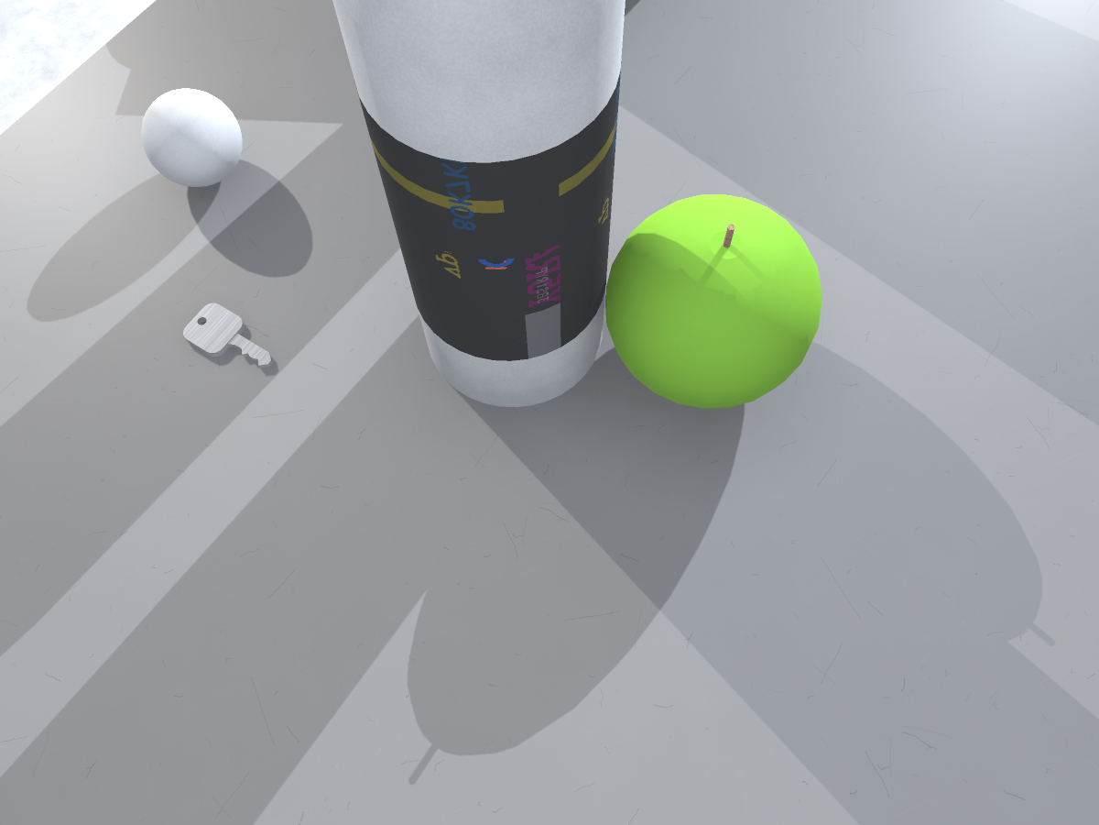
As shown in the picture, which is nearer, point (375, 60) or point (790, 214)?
point (375, 60)

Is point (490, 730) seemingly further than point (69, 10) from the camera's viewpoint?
No

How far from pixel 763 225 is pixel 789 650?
15.4 centimetres

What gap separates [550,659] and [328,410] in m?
0.137

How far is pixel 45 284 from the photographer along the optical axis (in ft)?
1.348

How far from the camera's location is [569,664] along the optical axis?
0.336 meters

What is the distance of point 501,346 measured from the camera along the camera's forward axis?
33.5 centimetres

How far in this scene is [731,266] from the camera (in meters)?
0.319

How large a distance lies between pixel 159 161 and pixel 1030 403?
38.5 centimetres

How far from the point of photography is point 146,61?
468mm

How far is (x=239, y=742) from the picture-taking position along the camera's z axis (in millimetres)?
326

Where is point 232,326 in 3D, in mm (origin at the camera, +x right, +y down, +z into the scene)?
(-136, -37, 396)

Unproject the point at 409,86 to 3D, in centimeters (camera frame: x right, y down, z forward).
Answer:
(-3.4, -8.0, 22.6)

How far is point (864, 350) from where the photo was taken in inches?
15.33

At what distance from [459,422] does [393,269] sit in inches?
3.24

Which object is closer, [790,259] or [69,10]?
[790,259]

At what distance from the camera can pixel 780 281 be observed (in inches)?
12.66

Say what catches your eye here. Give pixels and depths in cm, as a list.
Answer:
- key (223, 335): 39.4 cm
